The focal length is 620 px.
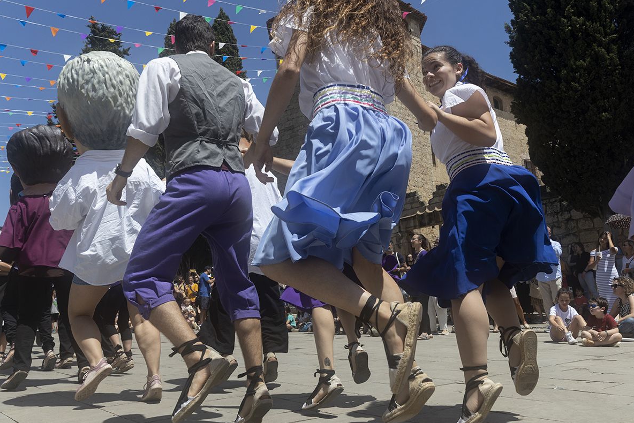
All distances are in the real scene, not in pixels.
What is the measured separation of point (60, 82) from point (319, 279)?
9.29 ft

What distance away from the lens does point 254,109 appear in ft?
10.8

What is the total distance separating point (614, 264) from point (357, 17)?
7.99 meters

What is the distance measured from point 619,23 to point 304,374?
1521 cm

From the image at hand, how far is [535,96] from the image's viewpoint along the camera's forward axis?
17.0 metres

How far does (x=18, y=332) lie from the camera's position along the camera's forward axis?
15.4 ft

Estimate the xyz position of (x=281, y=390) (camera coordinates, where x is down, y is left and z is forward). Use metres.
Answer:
(1.15, 0.23, 4.02)

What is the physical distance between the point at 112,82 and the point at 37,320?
1.95 metres

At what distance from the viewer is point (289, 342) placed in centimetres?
968

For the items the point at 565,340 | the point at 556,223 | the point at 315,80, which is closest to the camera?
the point at 315,80

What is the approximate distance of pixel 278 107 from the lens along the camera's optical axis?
251 centimetres

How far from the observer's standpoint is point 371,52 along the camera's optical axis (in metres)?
2.60

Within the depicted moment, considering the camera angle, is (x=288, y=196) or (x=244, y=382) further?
(x=244, y=382)

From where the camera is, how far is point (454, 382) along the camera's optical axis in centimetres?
388

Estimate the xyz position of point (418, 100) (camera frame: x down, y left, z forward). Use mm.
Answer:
(-489, -449, 2729)

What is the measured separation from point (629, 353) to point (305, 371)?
3.06 metres

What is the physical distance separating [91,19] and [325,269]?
31.9 metres

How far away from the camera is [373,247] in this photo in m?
2.55

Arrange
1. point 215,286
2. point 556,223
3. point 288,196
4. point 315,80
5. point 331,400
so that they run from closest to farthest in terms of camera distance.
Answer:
point 288,196, point 315,80, point 331,400, point 215,286, point 556,223

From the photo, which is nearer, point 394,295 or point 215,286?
point 394,295

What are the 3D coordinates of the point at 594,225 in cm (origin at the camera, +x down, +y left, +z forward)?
(39, -761, 1676)

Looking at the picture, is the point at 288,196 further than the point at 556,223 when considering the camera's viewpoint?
No

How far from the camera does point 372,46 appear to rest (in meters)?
2.62
